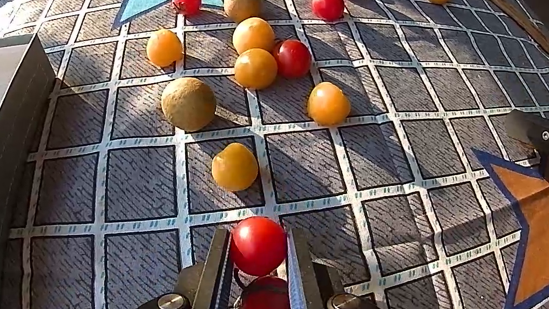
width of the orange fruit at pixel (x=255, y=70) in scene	2.3 centimeters
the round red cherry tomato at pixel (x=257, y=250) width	1.8 centimeters
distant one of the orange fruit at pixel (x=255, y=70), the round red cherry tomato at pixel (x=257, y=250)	the orange fruit
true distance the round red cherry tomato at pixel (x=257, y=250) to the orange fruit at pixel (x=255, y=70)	10.0 centimeters
